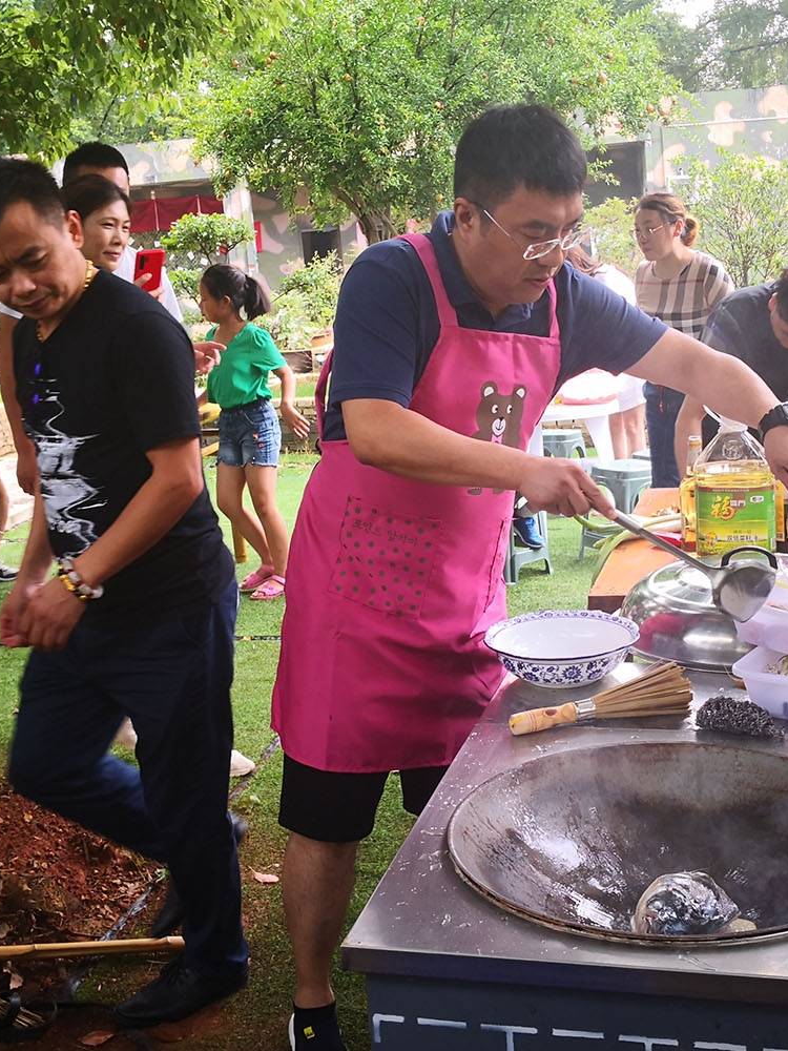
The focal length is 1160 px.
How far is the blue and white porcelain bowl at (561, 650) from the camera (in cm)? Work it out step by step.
Edge pixels: (484, 638), (638, 637)
Real size across the line of sight ≈ 30.0 cm
Size in pixels = √((638 − 484)² + (638 − 637)²) = 154 px
Depth = focal length × real size / size in pixels = 1160 × 30.0 / 154 = 226.0 cm
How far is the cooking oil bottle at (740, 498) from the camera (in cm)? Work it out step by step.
Edge pixels: (728, 420), (736, 550)
Real size across the line of sight ≈ 28.6 cm
Size in pixels = √((736 − 728)² + (550 − 420)²) = 130 px
Depth = focal length × real size / size in pixels = 1160 × 28.6 / 130 = 255.2 cm
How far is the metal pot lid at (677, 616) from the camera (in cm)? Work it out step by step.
Edge pixels: (658, 568), (725, 672)
Real size across the line of sight ≈ 24.9 cm
Size in pixels = √((725 − 658)² + (672 − 568)²) = 124 px
Depth = focal length × real size / size in pixels = 1160 × 24.9 / 124 = 232.9 cm
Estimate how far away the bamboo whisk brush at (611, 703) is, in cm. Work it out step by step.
Edge pixels: (509, 718), (693, 693)
Real size across the line of sight ≈ 32.2 cm
Size in pixels = √((693 − 509)² + (718 − 693)²) = 186 px
Depth = focal length × real size / size in pixels = 1160 × 32.2 / 186 = 200.8 cm
